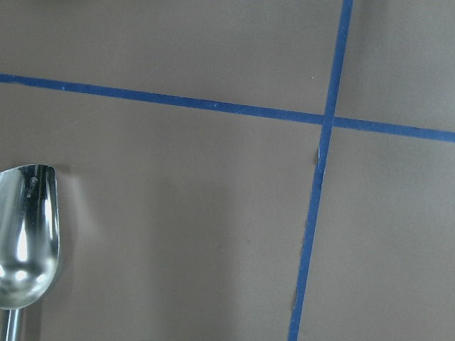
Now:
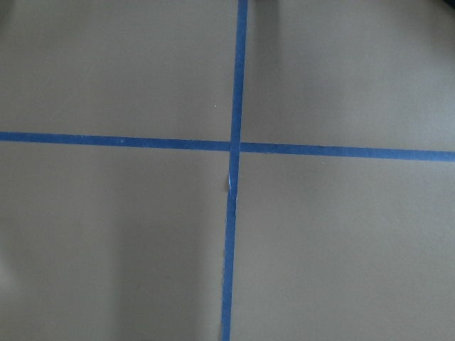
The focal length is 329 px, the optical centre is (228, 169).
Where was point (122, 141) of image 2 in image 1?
[216, 105]
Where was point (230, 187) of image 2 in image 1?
[319, 160]
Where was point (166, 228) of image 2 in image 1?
[251, 194]
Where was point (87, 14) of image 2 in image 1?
out of view
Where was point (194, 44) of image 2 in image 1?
[297, 12]
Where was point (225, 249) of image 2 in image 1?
[307, 220]
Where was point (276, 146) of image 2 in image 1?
[370, 124]
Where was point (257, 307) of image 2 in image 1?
[333, 278]
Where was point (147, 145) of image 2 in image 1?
[240, 112]
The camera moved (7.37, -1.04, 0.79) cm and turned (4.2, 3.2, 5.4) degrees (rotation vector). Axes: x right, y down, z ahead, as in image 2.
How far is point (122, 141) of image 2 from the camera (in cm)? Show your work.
Same point in image 1: (216, 105)
Lens distortion: small
With the camera's turn undone = (216, 105) rotated by (-4.2, -3.2, -5.4) degrees = (193, 132)
Shift in x = 193 - 122 = 71 px
Pixels from centre = 193 - 228 = -35 px
Depth = (focal length × move right - pixels from centre × move ahead) / shift = (329 × 7.37 - (-35) × 0.79) / 71 = (2424.73 - (-27.65)) / 71 = 2452.38 / 71 = 34.5 cm
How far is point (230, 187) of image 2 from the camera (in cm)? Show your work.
Same point in image 1: (319, 160)
Lens distortion: small
With the camera's turn undone = (319, 160) rotated by (-4.2, -3.2, -5.4) degrees = (299, 177)
Shift in x = 299 - 230 = 69 px
Pixels from centre = 299 - 228 = 71 px
Depth = (focal length × move right - pixels from centre × move ahead) / shift = (329 × 7.37 - 71 × 0.79) / 69 = (2424.73 - 56.09) / 69 = 2368.64 / 69 = 34.3 cm
